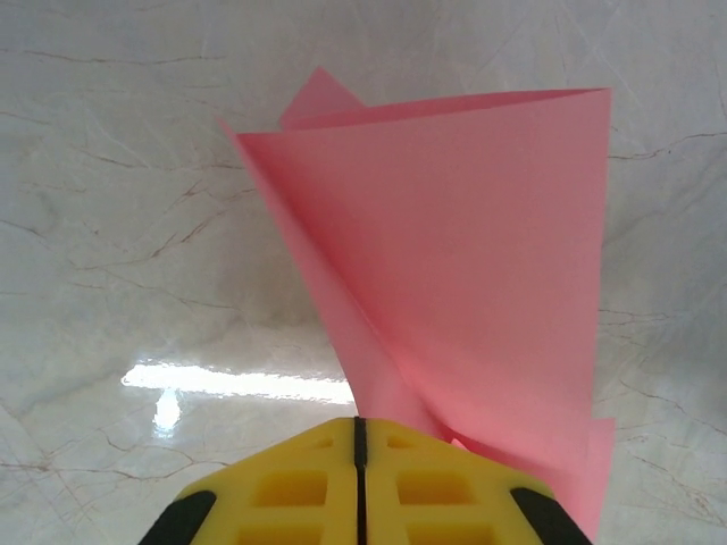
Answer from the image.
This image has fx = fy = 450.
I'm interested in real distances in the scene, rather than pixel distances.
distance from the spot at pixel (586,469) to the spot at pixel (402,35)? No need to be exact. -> It comes to 16 cm.
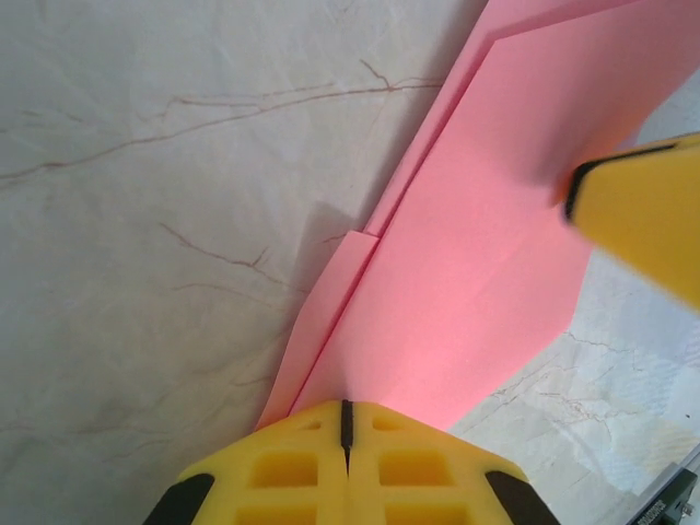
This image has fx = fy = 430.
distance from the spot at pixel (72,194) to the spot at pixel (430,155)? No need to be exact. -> It comes to 6 cm.
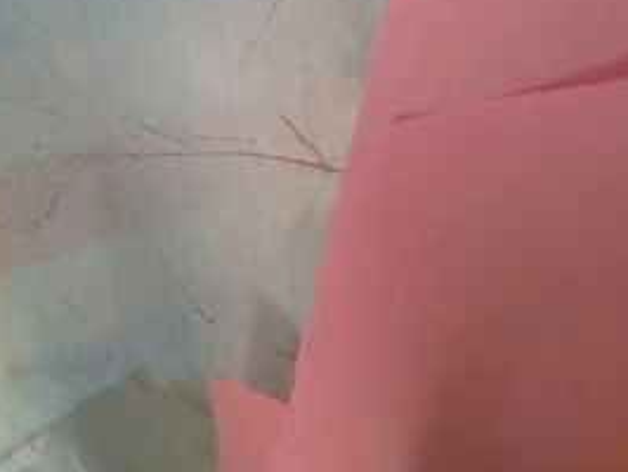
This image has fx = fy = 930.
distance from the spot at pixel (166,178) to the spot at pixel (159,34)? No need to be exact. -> It comes to 2 cm.
